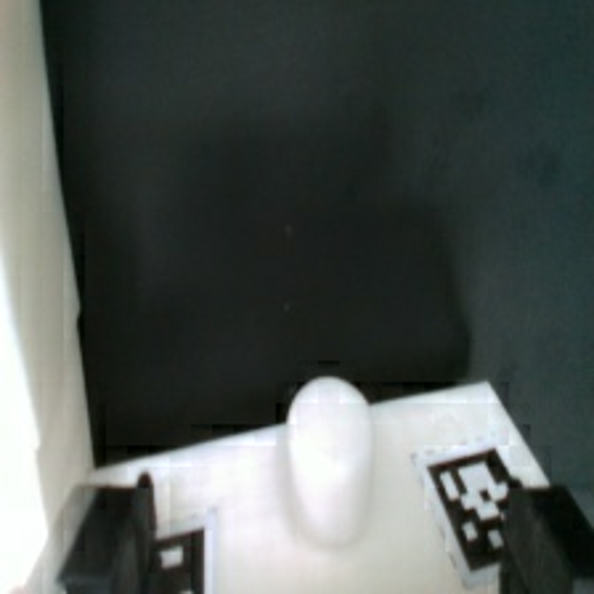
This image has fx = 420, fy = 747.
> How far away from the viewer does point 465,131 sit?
10.8 cm
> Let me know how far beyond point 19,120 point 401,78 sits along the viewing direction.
2.9 cm
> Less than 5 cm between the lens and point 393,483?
no
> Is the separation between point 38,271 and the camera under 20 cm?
yes
